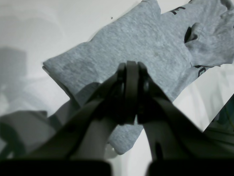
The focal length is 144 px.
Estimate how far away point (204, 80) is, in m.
0.366
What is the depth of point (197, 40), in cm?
33.0
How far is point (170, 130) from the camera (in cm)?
6.4
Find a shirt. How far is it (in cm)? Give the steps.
Location: (142, 40)
Opposite edges: (125, 14), (177, 96)
Size in pixels = sqrt((177 - 125)**2 + (96 - 14)**2) = 97 px
True size ~ 19.1 cm
Depth = focal length * true size / size in pixels = 144 * 19.1 / 97 = 28.4 cm
